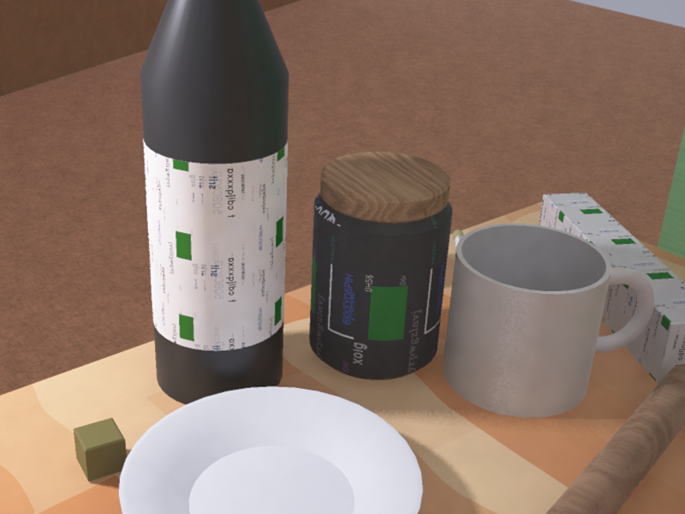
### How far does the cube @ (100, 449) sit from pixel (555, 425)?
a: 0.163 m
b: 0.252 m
b

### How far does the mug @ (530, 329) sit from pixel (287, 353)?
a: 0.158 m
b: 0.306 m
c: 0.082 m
a

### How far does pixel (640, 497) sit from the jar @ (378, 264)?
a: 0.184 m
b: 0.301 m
a

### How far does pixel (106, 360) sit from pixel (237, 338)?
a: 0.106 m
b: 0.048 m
a

